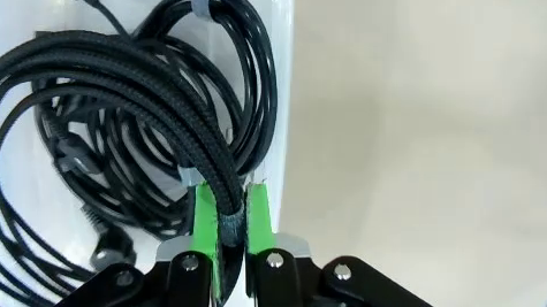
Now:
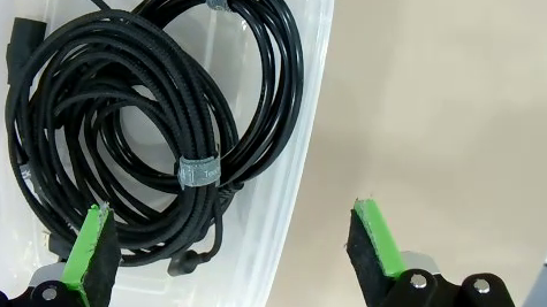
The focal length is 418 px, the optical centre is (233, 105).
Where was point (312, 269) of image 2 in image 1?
[341, 247]
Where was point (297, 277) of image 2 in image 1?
[327, 256]
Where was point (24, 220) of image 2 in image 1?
[65, 214]
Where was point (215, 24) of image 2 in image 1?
hidden
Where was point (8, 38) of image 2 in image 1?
hidden
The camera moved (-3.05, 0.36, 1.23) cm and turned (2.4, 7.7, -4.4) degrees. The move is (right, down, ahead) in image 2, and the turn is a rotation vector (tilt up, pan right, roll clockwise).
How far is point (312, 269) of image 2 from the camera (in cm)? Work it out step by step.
Same point in image 1: (341, 247)
Lens distortion: too large to triangulate
Depth by eye ≈ 33.6 cm
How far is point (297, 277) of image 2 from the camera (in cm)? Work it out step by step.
Same point in image 1: (327, 256)
Lens distortion: too large to triangulate
Depth by eye ≈ 33.7 cm
